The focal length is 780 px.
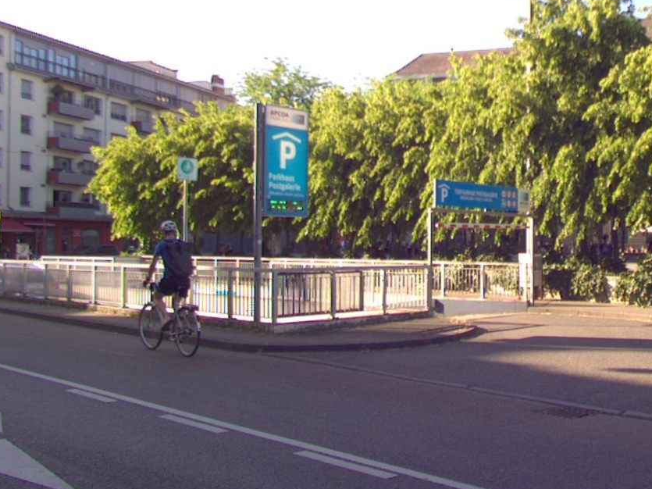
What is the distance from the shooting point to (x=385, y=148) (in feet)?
89.0

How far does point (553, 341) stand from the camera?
41.2 feet

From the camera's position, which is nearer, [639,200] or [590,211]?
[639,200]

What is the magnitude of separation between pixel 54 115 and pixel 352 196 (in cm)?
4684

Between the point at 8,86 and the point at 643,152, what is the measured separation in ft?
194

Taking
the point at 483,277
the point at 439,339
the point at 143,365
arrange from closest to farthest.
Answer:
the point at 143,365 → the point at 439,339 → the point at 483,277

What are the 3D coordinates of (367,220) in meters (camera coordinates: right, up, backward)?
(1.55, 0.83, -28.04)

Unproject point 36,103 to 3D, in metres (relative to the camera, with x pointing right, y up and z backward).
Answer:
(-23.08, 11.21, -68.03)

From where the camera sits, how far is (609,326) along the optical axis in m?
14.8

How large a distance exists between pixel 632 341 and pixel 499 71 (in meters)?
11.7

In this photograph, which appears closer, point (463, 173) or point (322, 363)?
point (322, 363)

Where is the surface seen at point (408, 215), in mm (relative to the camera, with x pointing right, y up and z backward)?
(2818, 954, -26147)

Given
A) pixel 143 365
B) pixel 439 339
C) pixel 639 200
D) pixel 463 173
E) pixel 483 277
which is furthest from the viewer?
pixel 463 173

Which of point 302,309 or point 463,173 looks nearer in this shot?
point 302,309

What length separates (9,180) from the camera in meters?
65.5

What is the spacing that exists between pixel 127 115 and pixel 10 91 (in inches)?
530

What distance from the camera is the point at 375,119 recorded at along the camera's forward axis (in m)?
28.0

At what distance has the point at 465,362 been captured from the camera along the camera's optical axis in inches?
425

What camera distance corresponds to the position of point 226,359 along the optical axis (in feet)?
38.3

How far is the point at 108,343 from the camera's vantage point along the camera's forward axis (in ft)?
45.9

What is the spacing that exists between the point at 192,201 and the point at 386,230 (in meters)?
10.0

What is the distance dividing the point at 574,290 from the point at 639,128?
4.64m

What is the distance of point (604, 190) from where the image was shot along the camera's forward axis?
56.7 ft
